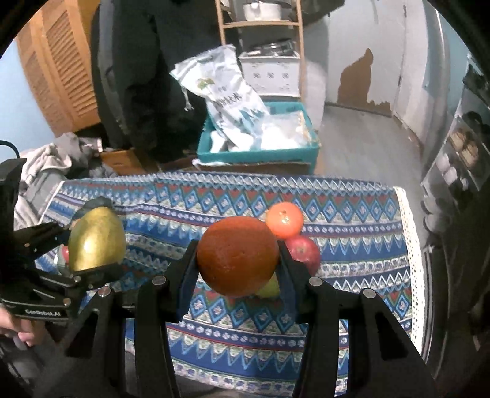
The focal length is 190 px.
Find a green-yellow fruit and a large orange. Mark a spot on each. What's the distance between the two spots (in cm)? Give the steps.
Green-yellow fruit: pixel (97, 238), depth ≈ 13.0 cm
Large orange: pixel (237, 256), depth ≈ 8.7 cm
Difference across the image ≈ 12.2 cm
Depth difference = 13.0 - 8.7 = 4.3 cm
Total distance = √(difference across the image² + depth difference²) = √(12.2² + 4.3²) = 12.9 cm
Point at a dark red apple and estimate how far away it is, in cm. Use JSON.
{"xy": [303, 250], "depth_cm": 25.6}
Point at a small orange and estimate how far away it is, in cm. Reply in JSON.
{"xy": [284, 216], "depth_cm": 29.6}
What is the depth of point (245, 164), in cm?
52.7
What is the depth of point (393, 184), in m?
0.78
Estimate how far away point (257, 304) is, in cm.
26.6
